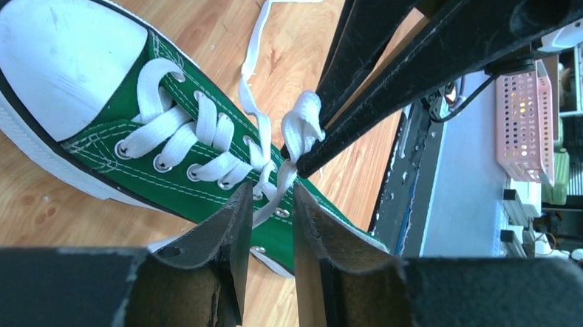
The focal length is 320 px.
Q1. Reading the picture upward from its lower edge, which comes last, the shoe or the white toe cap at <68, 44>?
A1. the white toe cap

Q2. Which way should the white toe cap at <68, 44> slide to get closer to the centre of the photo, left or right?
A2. right

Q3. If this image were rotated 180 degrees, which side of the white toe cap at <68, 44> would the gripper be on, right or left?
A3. left

